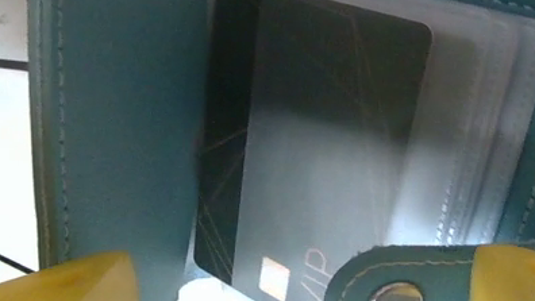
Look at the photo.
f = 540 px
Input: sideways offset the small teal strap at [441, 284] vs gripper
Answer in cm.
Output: Just about 2.6cm right.
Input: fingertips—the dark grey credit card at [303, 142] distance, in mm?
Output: roughly 41mm
